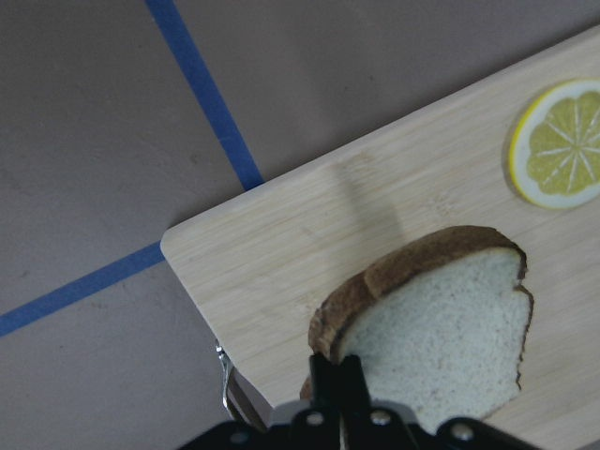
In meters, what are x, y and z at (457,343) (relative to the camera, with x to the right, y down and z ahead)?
(0.065, 0.049, 0.181)

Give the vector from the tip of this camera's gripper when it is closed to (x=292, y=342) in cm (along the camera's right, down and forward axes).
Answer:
(-1.7, 0.8, 8.2)

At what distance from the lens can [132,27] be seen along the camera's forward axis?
0.200m

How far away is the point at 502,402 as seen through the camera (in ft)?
0.700

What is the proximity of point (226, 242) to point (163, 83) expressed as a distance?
8.2 centimetres

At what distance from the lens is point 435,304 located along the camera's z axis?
6.50 inches

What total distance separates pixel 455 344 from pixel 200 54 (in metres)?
0.173

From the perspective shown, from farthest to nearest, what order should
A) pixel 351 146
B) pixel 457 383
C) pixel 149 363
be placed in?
pixel 149 363
pixel 351 146
pixel 457 383

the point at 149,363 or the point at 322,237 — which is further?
the point at 149,363

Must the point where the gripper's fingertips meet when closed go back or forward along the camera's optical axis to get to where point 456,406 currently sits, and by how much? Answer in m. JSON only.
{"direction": "forward", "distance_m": 0.040}

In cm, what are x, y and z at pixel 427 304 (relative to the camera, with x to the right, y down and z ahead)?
(4.7, 3.0, 16.3)

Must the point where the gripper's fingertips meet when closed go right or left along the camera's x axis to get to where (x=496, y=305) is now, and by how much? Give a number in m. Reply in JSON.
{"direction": "right", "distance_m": 0.068}

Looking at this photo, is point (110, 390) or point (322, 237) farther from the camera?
point (110, 390)

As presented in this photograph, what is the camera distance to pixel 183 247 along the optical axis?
0.219m

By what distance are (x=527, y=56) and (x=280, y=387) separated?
8.70 inches

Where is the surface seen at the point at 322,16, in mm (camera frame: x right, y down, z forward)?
(10, -99, 206)

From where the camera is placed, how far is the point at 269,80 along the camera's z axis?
21.4 cm

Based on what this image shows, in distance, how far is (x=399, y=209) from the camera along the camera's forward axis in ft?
0.723

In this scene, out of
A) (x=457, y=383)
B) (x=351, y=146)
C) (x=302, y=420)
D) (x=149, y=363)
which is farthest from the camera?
(x=149, y=363)

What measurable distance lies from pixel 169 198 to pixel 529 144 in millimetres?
182

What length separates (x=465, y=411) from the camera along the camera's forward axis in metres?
0.205

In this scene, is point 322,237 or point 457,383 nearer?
point 457,383

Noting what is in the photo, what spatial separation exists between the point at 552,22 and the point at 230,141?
17.1 cm

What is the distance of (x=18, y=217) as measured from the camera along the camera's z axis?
0.225 m

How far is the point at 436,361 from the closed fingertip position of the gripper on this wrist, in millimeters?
48

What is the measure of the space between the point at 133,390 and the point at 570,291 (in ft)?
0.858

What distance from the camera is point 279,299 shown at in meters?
0.231
